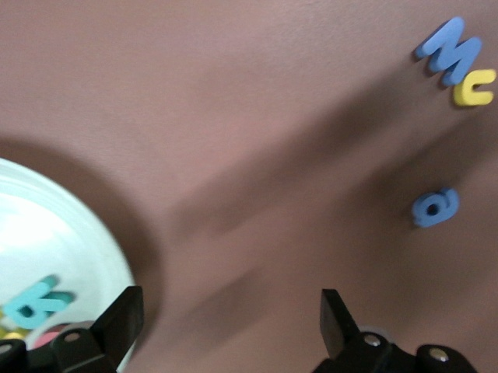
Side of the yellow letter at [465, 96] the gripper is on (as seen in the image): left
The blue letter at [454, 57] is, relative to the gripper in this image, on the right.
